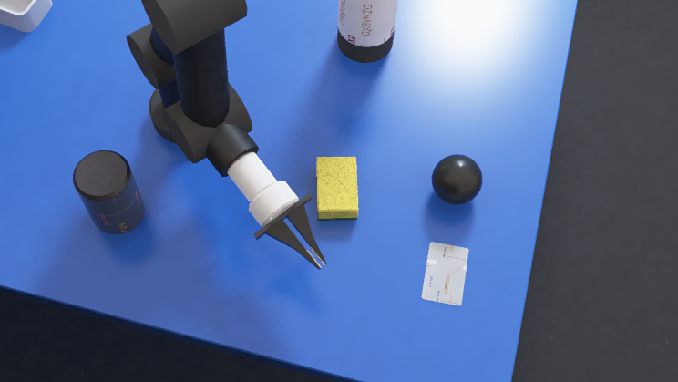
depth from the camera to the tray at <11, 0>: 1365 millimetres
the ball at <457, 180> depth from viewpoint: 1156 millimetres
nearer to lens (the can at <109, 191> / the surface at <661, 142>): The can at <109, 191>
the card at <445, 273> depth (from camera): 1161 millimetres
